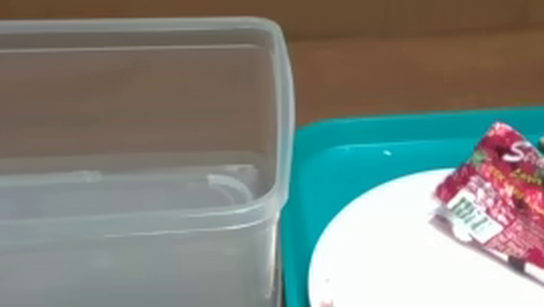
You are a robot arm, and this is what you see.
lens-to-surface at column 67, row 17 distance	0.594 m
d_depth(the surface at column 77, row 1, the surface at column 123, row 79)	0.198 m
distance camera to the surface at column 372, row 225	0.351 m
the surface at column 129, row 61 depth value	0.382 m
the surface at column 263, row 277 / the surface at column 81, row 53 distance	0.193 m
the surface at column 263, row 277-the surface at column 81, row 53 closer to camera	the surface at column 263, row 277
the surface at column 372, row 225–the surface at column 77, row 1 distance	0.365 m
